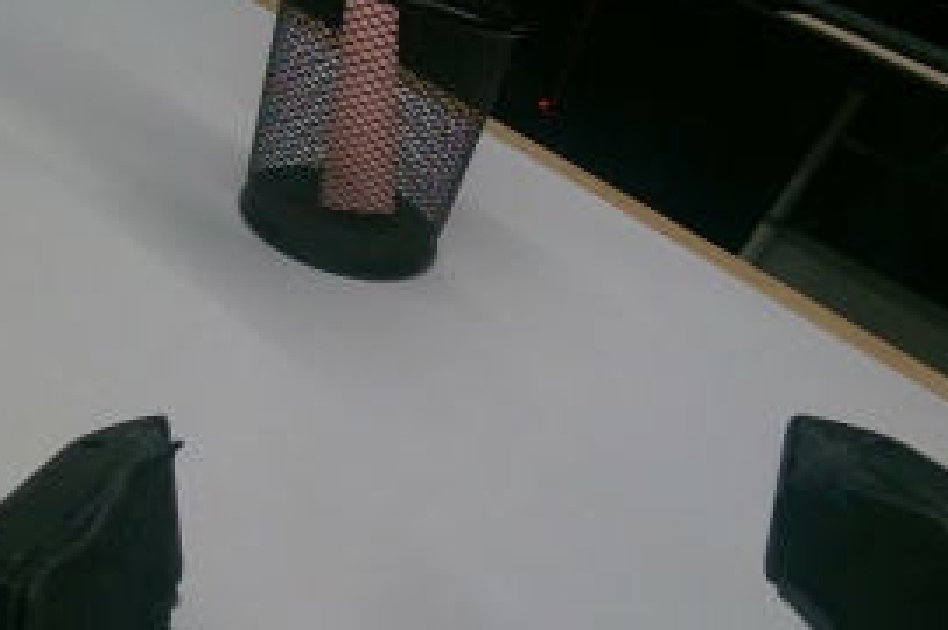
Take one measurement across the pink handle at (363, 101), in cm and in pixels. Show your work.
Physical size ≈ 2.1 cm
Edges: (333, 98), (396, 105)
Size in the image = √((396 - 333)² + (105 - 98)²) = 63 px
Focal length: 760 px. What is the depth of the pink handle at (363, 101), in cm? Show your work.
Depth = focal length · physical size / size in the image = 760 · 2.1 / 63 = 25.3 cm
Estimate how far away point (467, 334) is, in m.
0.28
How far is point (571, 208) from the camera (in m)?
0.42
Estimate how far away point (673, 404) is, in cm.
28.9
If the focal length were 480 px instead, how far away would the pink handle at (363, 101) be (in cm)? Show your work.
Depth = focal length · physical size / size in the image = 480 · 2.1 / 63 = 16.0 cm
